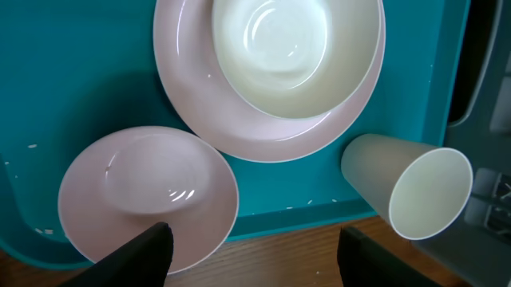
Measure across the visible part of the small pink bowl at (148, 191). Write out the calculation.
Actual size ≈ 11.9 cm
Opposite edges: (61, 183), (237, 212)
Apparent size = √((237 − 61)² + (212 − 183)²) = 178 px
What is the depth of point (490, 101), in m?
0.235
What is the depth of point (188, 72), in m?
0.195
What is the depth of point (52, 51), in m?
0.180
